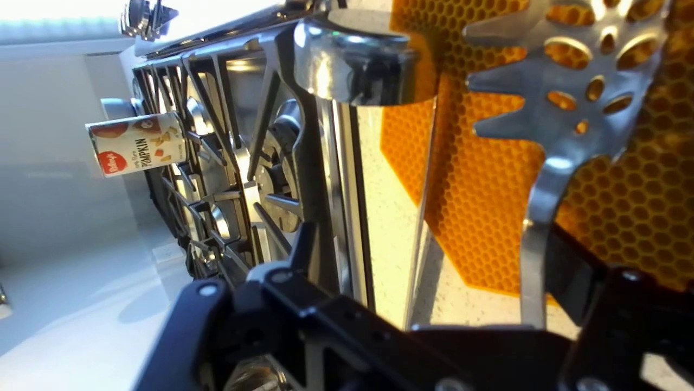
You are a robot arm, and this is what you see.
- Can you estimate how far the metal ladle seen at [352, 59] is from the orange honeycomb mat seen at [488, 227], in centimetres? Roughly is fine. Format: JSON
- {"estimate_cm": 10}
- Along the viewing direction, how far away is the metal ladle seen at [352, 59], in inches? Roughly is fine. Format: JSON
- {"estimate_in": 6}
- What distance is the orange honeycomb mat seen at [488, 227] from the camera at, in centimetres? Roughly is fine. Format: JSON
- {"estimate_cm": 20}
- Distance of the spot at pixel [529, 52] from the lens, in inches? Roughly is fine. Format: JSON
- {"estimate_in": 6}
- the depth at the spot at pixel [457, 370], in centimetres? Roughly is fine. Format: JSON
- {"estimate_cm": 7}
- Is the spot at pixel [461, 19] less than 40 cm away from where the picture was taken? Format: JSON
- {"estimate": true}
